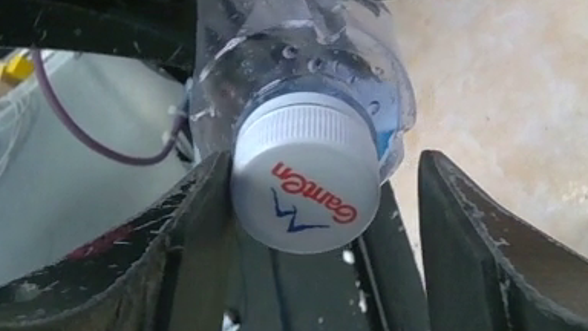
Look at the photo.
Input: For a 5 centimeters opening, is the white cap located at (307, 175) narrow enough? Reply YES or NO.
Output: YES.
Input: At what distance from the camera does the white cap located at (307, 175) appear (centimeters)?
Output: 13 centimeters.
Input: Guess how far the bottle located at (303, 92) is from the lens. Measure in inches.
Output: 6 inches.
